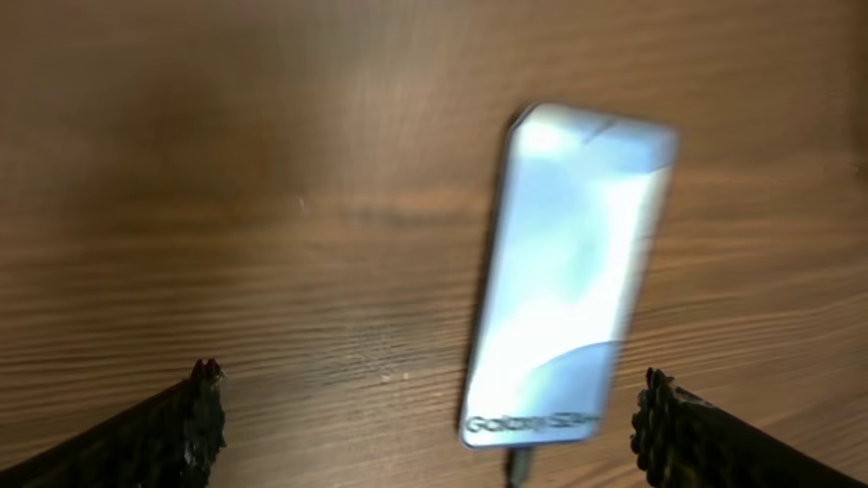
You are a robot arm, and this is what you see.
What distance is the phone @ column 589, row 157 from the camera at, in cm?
~19.1 centimetres
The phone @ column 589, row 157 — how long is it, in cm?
~16.1 centimetres
